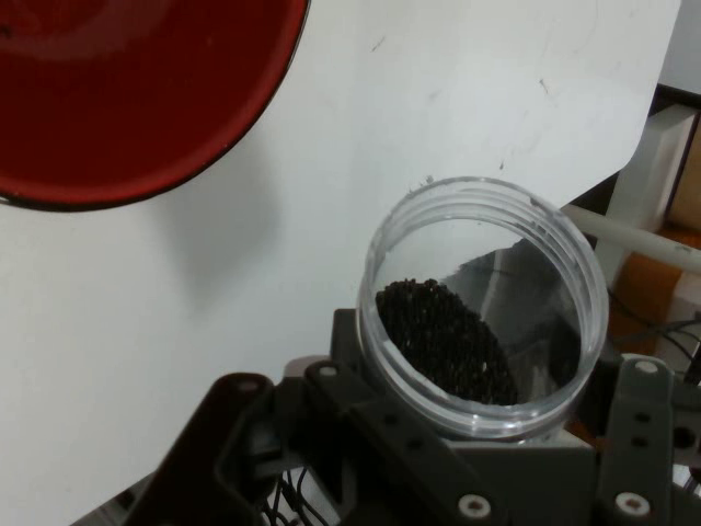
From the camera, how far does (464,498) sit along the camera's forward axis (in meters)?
0.096

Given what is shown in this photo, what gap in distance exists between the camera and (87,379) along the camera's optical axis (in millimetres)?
312

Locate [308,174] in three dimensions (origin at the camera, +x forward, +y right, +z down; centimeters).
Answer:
(36.5, -2.4, -4.9)

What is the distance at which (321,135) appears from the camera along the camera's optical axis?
0.360 meters

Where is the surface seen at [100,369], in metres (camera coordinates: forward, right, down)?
(0.315, -0.119, 0.051)

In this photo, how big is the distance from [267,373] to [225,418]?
28.5 cm

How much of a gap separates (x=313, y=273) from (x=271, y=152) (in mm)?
93

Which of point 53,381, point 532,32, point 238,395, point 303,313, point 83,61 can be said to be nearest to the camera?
point 238,395

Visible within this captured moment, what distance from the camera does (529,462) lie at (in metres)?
0.116

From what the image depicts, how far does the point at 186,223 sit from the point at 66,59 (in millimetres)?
100

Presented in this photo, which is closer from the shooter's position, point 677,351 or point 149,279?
point 149,279

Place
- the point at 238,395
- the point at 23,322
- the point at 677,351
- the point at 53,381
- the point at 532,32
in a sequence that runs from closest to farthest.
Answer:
the point at 238,395, the point at 23,322, the point at 53,381, the point at 532,32, the point at 677,351

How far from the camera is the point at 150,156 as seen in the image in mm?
224

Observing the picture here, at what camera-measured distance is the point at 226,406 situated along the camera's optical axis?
5.30 inches

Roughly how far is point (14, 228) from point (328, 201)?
0.175 meters

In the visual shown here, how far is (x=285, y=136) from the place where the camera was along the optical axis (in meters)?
0.341

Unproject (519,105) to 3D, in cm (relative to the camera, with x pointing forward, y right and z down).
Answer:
(50.9, 12.8, -12.0)

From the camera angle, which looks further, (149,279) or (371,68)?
(371,68)

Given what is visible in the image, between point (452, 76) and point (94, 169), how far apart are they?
0.906 feet

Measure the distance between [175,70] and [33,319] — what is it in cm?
12.2

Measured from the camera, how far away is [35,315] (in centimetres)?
27.9

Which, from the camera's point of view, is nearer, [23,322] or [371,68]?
[23,322]

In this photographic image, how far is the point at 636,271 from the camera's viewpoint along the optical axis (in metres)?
1.222
